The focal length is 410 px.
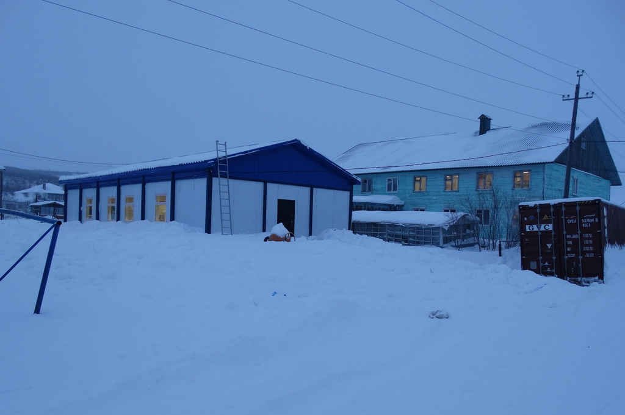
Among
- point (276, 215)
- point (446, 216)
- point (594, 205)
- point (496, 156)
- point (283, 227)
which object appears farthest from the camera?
point (496, 156)

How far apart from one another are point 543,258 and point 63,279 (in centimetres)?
1459

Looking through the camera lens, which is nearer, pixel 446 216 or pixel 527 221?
pixel 527 221

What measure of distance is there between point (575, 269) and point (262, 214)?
42.4ft

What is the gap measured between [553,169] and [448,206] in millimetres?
8674

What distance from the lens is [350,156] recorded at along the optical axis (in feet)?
163

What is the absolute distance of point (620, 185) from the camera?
46625 millimetres

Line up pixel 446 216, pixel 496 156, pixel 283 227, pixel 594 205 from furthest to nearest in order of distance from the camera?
pixel 496 156
pixel 446 216
pixel 283 227
pixel 594 205

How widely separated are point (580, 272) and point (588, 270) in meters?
0.23

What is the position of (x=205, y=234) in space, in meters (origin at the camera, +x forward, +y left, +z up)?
(16.38, 4.26, -1.10)

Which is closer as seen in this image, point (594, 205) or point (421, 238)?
point (594, 205)

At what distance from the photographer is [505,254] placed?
838 inches

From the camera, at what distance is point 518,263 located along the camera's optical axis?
1788 cm

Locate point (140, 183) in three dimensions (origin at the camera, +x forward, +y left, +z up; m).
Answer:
(22.11, 9.28, 1.29)

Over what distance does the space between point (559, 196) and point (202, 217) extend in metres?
30.3

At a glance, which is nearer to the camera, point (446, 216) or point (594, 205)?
point (594, 205)

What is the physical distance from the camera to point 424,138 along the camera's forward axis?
47.2 meters

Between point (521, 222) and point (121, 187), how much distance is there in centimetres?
2077

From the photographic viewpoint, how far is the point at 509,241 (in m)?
26.2

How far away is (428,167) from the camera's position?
38.0 metres

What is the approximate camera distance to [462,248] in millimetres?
28344

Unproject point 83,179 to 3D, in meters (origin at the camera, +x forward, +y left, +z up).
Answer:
(26.83, 14.99, 1.84)

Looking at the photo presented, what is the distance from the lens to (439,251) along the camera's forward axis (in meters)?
21.3
